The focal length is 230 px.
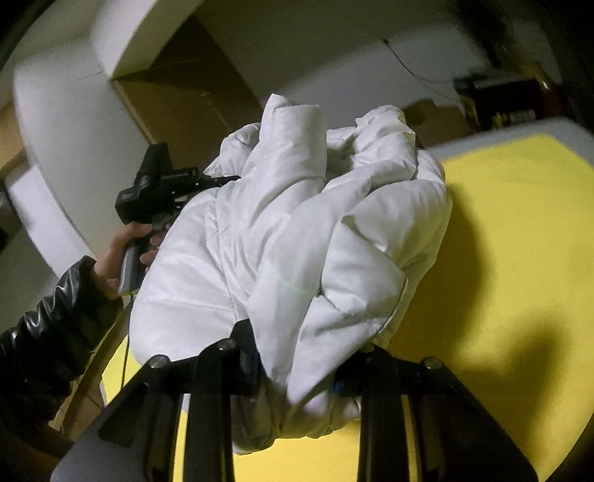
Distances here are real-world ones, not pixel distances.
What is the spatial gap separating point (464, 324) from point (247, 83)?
2.011 metres

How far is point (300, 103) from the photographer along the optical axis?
1.514m

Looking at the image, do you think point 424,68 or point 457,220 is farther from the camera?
point 424,68

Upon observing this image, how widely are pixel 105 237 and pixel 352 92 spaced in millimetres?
1679

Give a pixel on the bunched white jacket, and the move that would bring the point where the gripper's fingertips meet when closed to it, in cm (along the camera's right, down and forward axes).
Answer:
(297, 237), offset (0.0, -3.9, -4.0)

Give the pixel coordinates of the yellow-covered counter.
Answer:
[520, 259]

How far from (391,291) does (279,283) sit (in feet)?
0.146

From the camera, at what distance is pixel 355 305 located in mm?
78

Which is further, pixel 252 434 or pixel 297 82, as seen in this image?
pixel 297 82

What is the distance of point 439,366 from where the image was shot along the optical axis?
0.204 ft

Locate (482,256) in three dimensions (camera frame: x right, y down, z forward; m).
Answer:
(0.185, 0.012, 0.168)

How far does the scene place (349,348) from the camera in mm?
73

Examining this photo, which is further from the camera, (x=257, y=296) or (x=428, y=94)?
(x=428, y=94)

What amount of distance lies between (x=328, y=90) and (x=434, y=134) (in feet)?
2.847

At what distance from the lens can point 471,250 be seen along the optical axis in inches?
7.20

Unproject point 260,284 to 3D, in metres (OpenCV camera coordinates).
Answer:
(-0.013, 0.016, 0.087)

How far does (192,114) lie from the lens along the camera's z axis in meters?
1.041

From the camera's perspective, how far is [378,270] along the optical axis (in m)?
0.083

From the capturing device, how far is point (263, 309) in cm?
8.3
